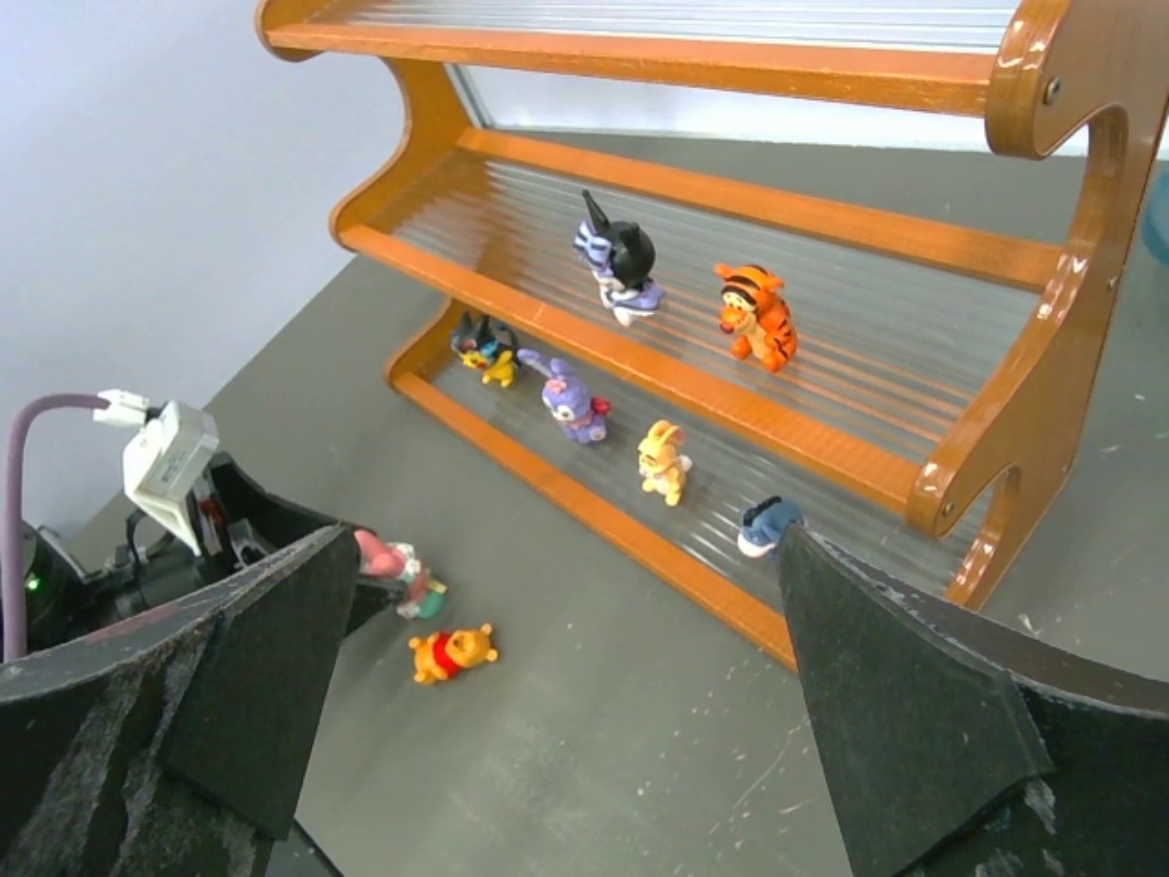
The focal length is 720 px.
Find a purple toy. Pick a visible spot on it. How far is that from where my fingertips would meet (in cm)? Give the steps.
Where the fingertips would meet: at (566, 542), depth ~ 14.9 cm
Purple toy: at (567, 393), depth ~ 49.1 cm
Ahead = object depth - fingertip depth = 49.1 - 14.9 = 34.2 cm
Right of the fingertips ~ -0.8 cm
Down from the fingertips ~ -5.5 cm
Total distance = sqrt(ahead**2 + right**2 + down**2) = sqrt(34.2**2 + (-0.8)**2 + (-5.5)**2) = 34.6 cm
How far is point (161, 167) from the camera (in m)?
0.728
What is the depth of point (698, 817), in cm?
36.6
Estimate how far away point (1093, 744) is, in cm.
6.1
